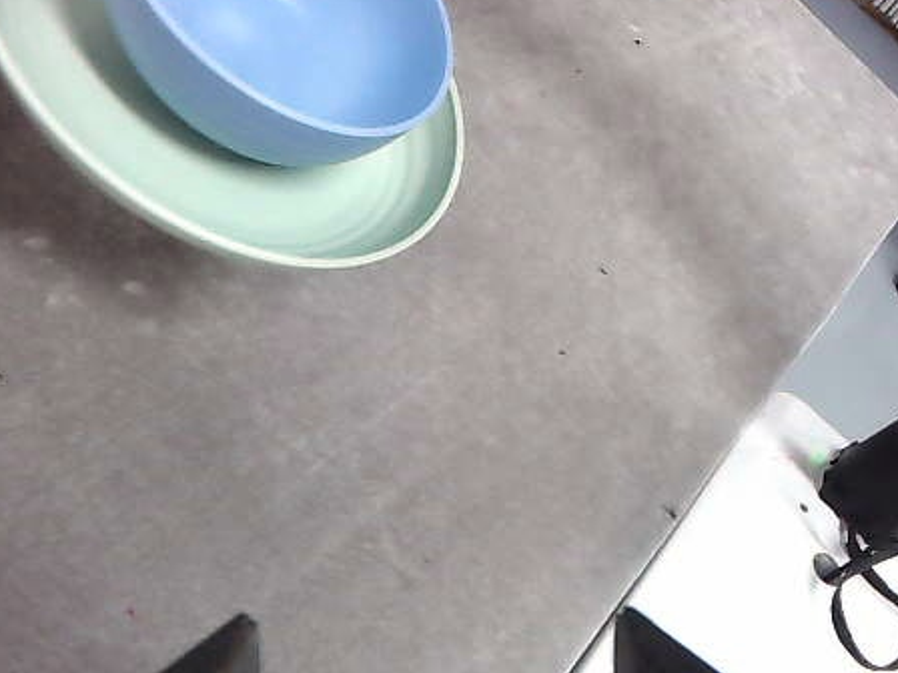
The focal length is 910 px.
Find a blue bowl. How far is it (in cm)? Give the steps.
Position in the image: (301, 49)
Opposite edges: (127, 52), (450, 52)
Span in the image = 450 − 127 = 323 px
Physical span ≈ 14.1 cm
Depth = focal length × physical span / span in the image = 910 × 14.1 / 323 = 39.7 cm
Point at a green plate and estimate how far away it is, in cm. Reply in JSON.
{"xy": [351, 213], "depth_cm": 42.7}
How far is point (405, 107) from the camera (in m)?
0.419
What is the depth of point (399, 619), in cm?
38.5
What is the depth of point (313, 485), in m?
0.397
